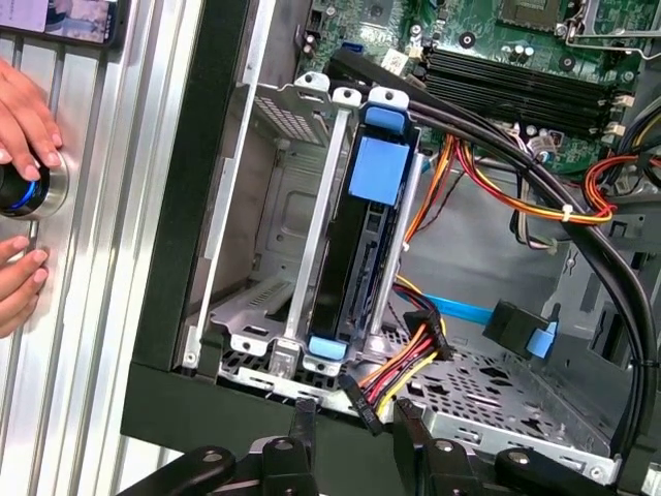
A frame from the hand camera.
what is distance of the spot at <415, 159> to the camera
7.4 in

Say which is nearer to the lens: the spot at <518, 407> or the spot at <345, 415>.
the spot at <345, 415>

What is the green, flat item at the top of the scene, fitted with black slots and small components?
A circuit board

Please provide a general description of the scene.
An open computer case with a metal interior rests beside a ridged, silver-coloured surface. Inside it are a drive held in a bay with blue plastic parts, bundles of coloured and black cables, and a green circuit board. A person's hands are visible at the left edge, and black gripper jaws extend into view from the bottom.

What is the distance between the camera and the spot at <628, 85>?
11.6 in

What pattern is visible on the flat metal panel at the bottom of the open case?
Rows of perforated holes

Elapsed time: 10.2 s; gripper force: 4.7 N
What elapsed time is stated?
The stated elapsed time is 10.2 s.

